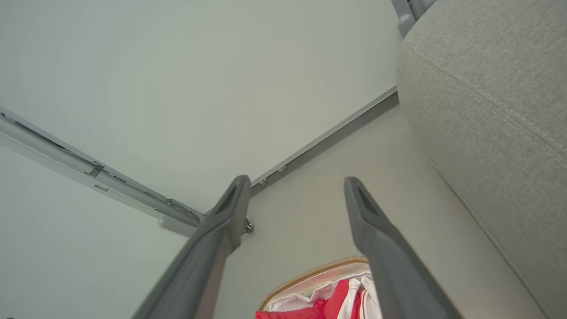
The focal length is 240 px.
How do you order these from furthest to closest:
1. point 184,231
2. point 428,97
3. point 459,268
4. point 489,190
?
point 184,231, point 459,268, point 428,97, point 489,190

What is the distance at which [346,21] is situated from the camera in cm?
59.2

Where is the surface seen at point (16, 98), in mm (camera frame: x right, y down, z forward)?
(-711, -165, 638)

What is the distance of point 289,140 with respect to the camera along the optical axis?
794 millimetres

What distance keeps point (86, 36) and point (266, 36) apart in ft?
1.355

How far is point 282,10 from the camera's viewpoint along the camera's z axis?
573mm

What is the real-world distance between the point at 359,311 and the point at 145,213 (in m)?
0.732

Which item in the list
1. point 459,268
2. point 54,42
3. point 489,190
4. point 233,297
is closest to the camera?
point 489,190

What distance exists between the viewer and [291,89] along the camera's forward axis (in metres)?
0.688

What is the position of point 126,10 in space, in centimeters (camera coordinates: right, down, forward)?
(-34.1, -32.4, 55.0)

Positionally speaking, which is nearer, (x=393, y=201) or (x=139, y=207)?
(x=393, y=201)

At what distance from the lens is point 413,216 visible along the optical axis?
527mm

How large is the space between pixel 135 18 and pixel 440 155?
668mm

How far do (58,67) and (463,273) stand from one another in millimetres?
991

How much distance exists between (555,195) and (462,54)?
6.85 inches

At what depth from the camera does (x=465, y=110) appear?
0.827 feet

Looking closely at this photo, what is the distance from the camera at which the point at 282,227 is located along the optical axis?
2.614 feet

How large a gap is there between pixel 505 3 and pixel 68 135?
100.2 centimetres

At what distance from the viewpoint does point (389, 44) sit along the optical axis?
62.4 cm

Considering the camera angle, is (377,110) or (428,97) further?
(377,110)

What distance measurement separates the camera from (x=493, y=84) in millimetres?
224

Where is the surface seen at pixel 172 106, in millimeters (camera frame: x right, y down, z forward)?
(-312, -148, 698)

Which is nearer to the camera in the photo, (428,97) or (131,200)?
(428,97)
